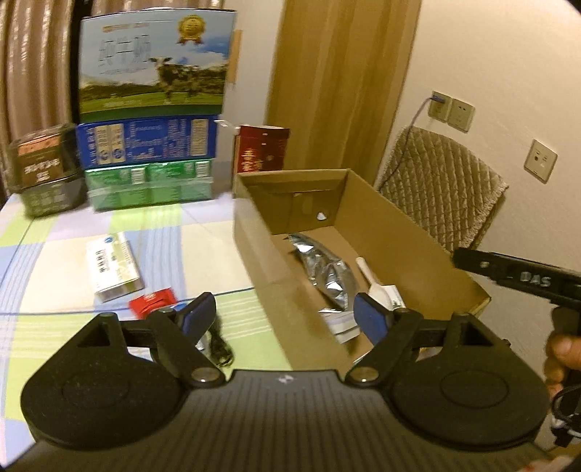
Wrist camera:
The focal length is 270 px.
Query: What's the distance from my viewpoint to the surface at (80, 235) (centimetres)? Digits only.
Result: 40.8
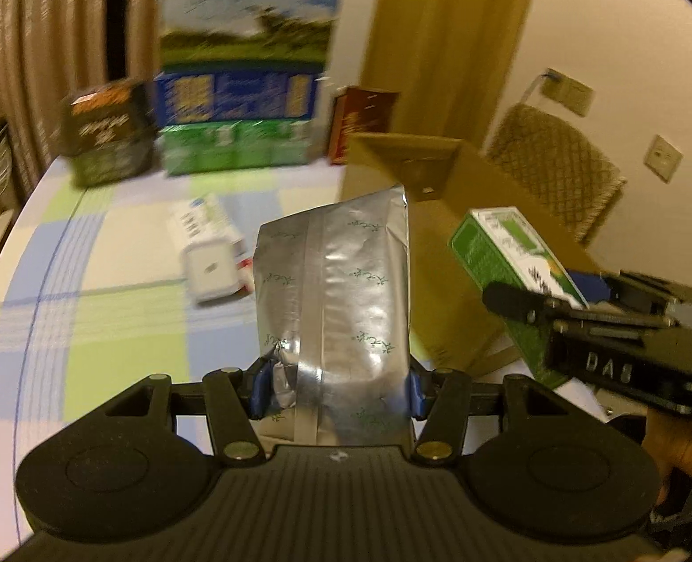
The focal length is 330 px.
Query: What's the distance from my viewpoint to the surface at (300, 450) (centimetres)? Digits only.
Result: 6.1
